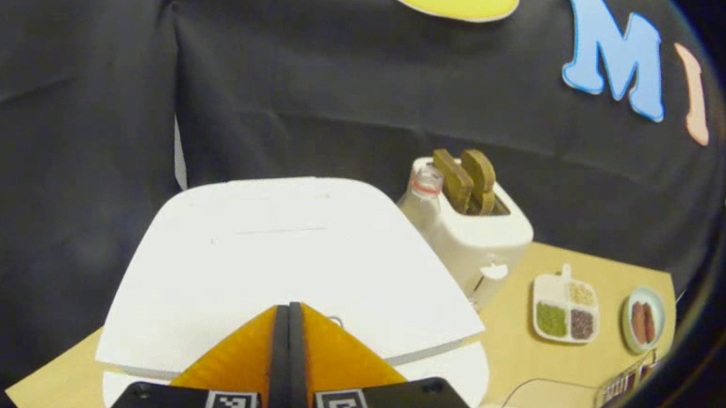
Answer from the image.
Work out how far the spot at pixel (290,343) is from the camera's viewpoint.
10.4 centimetres
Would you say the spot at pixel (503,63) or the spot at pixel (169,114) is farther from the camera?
the spot at pixel (169,114)
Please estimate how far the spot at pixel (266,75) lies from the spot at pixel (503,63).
55.5 centimetres
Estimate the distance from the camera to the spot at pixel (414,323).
16.9 centimetres
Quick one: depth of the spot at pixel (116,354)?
9.9 centimetres
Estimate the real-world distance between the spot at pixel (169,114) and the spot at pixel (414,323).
86.5 centimetres
